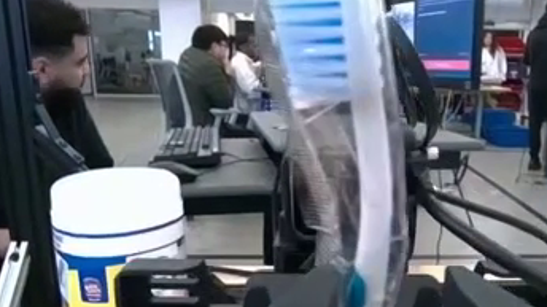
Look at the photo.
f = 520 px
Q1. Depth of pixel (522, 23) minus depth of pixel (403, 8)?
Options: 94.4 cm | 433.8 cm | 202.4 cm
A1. 433.8 cm

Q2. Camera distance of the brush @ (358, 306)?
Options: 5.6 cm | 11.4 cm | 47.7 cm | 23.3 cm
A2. 11.4 cm

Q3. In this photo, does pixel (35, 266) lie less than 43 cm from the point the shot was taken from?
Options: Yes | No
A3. No

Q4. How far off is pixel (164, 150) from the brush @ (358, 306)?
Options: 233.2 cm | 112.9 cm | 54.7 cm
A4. 112.9 cm

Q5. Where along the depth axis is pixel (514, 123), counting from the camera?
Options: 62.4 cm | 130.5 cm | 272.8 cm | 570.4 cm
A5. 570.4 cm

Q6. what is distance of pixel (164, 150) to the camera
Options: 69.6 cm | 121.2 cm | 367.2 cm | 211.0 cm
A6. 121.2 cm

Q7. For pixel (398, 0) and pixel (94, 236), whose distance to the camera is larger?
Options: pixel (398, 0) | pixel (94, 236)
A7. pixel (398, 0)

